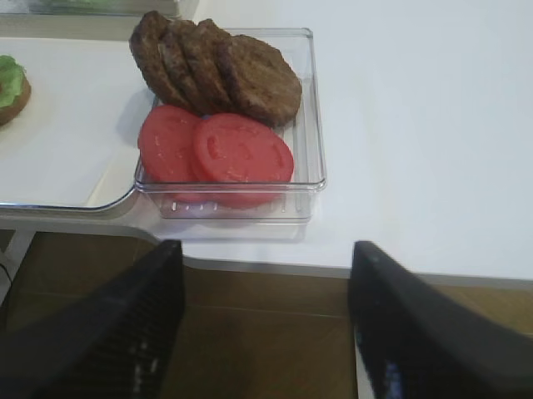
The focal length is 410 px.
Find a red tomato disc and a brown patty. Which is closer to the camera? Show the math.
Red tomato disc: pixel (167, 130), depth ≈ 30.8 cm
Brown patty: pixel (263, 86), depth ≈ 35.7 cm
Depths: 30.8 < 35.7
Answer: red tomato disc
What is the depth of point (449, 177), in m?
0.344
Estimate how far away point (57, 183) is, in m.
0.337
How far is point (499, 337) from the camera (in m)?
0.068
